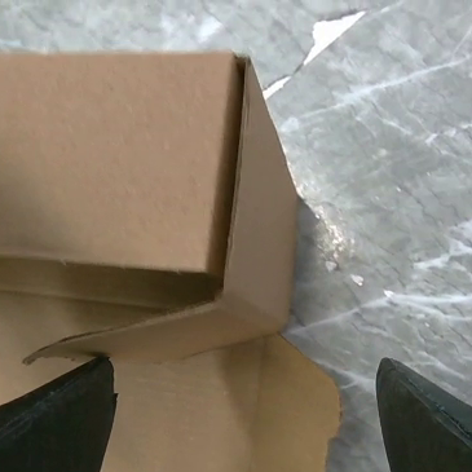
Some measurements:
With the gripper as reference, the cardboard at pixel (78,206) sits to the left.
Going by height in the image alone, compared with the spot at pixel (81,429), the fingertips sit higher.
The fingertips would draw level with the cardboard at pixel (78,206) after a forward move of 0.7 cm.
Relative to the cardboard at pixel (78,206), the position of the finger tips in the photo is lower.
